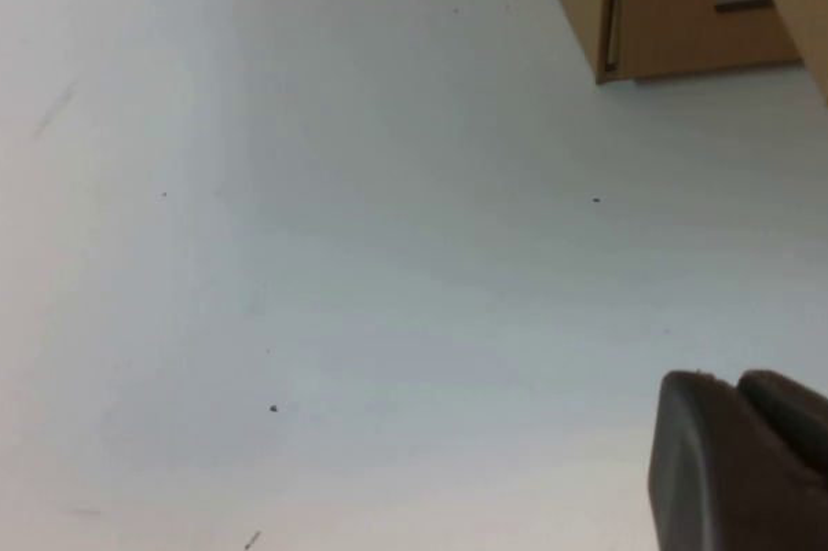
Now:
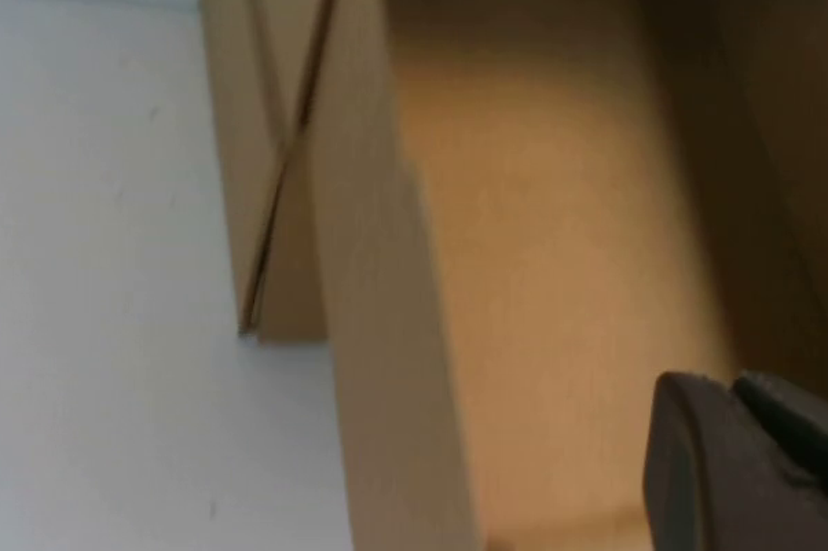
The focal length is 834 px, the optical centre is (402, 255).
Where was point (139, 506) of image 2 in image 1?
[510, 218]
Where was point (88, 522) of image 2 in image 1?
[460, 232]
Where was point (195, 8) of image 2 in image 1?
out of view
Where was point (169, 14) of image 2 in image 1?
out of view
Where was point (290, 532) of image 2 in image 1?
[686, 231]
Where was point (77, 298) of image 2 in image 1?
[421, 82]
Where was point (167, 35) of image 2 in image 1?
out of view
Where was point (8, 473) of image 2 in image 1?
[377, 201]
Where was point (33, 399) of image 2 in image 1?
[392, 151]
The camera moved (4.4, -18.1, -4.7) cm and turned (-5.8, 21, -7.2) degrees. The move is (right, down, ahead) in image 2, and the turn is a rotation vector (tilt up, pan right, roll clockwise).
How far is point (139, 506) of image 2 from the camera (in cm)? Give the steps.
Same point in image 1: (510, 218)
Lens distortion: small
With the camera's turn undone = (510, 218) rotated by (5.8, -21, 7.2) degrees = (210, 125)
Parallax in y = 125 - 506 = -381 px
Pixels from centre = 125 - 255 = -130 px
Depth = (focal length × move down - pixels from centre × move ahead) / parallax = (834 × (-18.1) - (-130) × (-4.7)) / (-381) = (-15095.4 - 611) / (-381) = -15706.4 / (-381) = 41.2 cm
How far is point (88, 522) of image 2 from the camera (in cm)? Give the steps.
Same point in image 1: (460, 232)
Lens distortion: small
With the camera's turn undone = (460, 232) rotated by (5.8, -21, 7.2) degrees = (155, 131)
Parallax in y = 131 - 522 = -391 px
Pixels from centre = 131 - 255 = -124 px
Depth = (focal length × move down - pixels from centre × move ahead) / parallax = (834 × (-18.1) - (-124) × (-4.7)) / (-391) = (-15095.4 - 582.8) / (-391) = -15678.2 / (-391) = 40.1 cm
